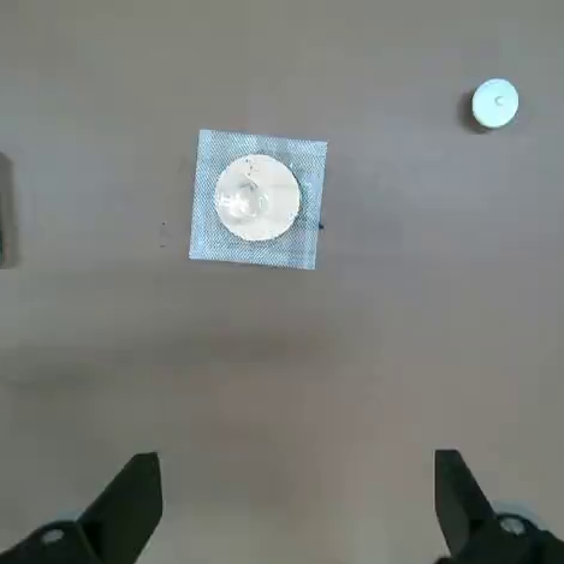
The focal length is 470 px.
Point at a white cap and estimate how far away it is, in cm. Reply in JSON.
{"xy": [496, 99], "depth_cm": 51.9}
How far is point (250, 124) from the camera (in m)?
0.567
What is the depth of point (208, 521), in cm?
65.6
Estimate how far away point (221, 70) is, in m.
0.557
